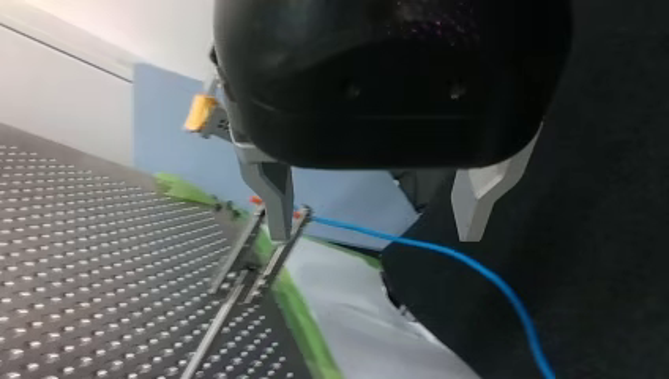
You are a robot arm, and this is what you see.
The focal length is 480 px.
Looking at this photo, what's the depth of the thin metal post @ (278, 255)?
266 mm
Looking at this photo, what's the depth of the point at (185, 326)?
406 mm
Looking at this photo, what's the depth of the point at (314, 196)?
989 mm
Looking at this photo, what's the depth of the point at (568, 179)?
726 mm
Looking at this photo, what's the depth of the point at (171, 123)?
949 mm
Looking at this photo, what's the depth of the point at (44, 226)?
434 mm
